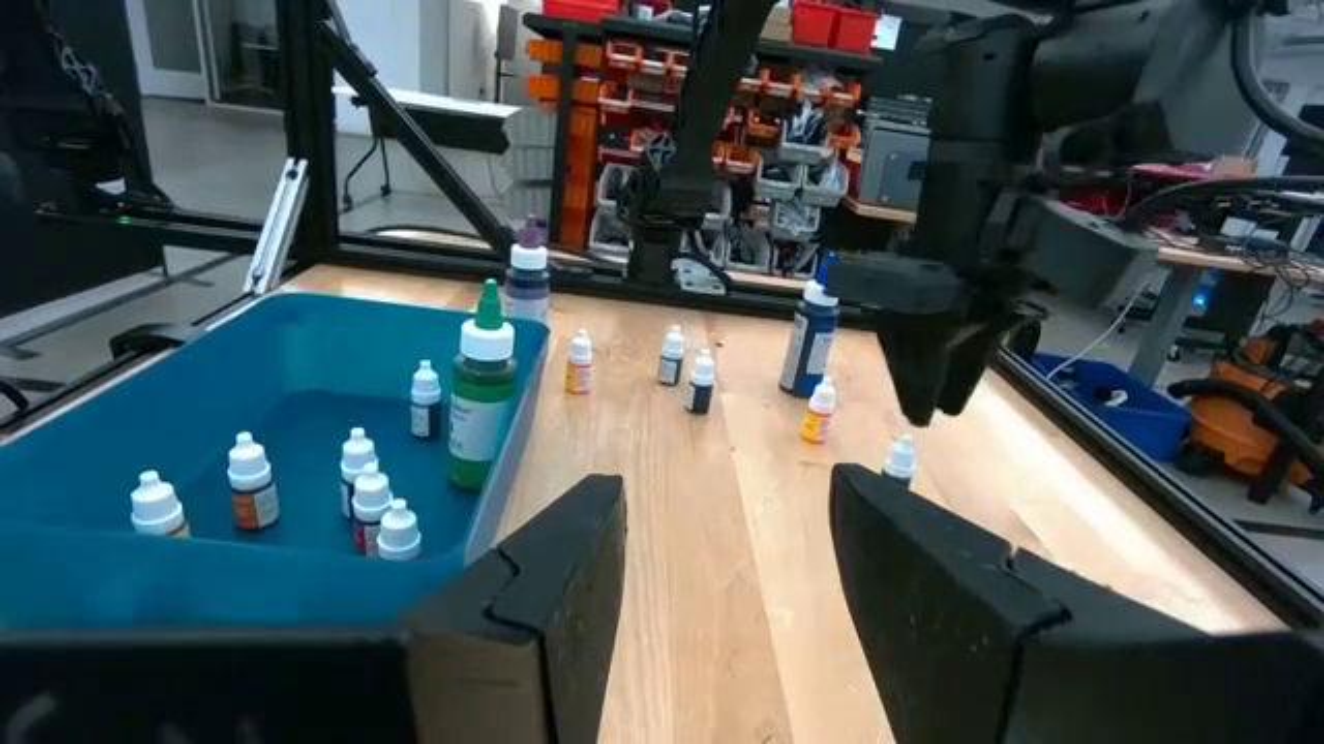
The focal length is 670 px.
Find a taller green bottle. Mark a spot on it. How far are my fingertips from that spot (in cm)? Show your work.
Where the fingertips would meet: at (731, 490), depth ≈ 10.9 cm
Taller green bottle: at (480, 399), depth ≈ 35.1 cm
Forward = object depth - fingertip depth = 35.1 - 10.9 = 24.2 cm
Right of the fingertips ≈ -10.8 cm
Down from the fingertips ≈ -0.6 cm
Distance = sqrt(forward^2 + right^2 + down^2) = sqrt(24.2^2 + (-10.8)^2 + (-0.6)^2) = 26.5 cm
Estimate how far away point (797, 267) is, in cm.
238.5
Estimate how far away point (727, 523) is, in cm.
38.2
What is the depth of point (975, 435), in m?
0.54
